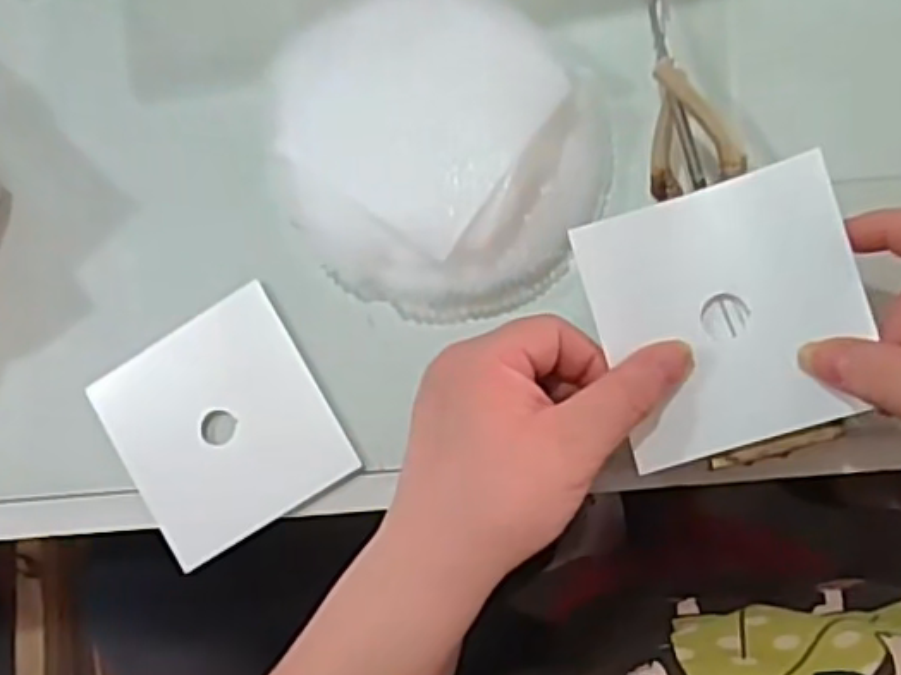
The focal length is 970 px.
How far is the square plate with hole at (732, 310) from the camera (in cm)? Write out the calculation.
Endpoints: (601, 347), (859, 268)
Physical size: about 10.0 cm
Size in the image = sqrt((859 - 601)^2 + (347 - 268)^2) = 270 px
Depth = focal length * physical size / size in the image = 970 * 10.0 / 270 = 35.9 cm
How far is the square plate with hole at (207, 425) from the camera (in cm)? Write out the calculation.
Endpoints: (174, 330), (281, 518)
Physical size: about 9.8 cm
Size in the image = sqrt((281 - 174)^2 + (518 - 330)^2) = 216 px
Depth = focal length * physical size / size in the image = 970 * 9.8 / 216 = 44.0 cm
